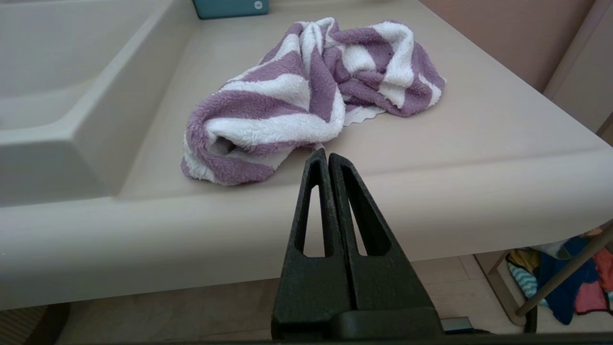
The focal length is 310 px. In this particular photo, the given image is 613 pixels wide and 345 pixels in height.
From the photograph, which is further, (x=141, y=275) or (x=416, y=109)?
(x=416, y=109)

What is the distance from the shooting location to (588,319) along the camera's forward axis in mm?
887

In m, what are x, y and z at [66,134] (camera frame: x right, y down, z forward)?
(-0.150, -0.024, 0.190)

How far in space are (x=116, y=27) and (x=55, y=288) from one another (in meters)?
0.334

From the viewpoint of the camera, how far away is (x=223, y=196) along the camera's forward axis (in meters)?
0.217

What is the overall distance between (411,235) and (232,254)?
0.127 metres

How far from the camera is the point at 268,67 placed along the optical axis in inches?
8.45

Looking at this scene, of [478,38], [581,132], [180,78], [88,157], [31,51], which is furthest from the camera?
[478,38]

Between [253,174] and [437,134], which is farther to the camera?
[437,134]

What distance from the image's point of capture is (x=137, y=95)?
0.270 m

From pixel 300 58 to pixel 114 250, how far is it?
0.189m

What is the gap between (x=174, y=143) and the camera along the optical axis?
266 millimetres

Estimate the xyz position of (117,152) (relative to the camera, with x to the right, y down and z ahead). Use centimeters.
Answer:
(-14.6, -1.7, 23.4)

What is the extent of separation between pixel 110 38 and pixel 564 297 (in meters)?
1.260

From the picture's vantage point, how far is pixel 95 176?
21.0 centimetres

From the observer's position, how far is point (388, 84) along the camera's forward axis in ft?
0.877

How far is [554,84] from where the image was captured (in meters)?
0.560

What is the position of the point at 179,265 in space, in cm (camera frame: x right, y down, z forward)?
(-9.1, 6.5, 21.7)

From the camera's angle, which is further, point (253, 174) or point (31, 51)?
point (31, 51)

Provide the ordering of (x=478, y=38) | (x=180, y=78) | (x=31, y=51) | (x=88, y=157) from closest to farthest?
(x=88, y=157) → (x=180, y=78) → (x=31, y=51) → (x=478, y=38)

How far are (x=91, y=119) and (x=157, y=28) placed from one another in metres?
0.160

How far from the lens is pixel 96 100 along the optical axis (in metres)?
0.218

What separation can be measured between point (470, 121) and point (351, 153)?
11.2 centimetres
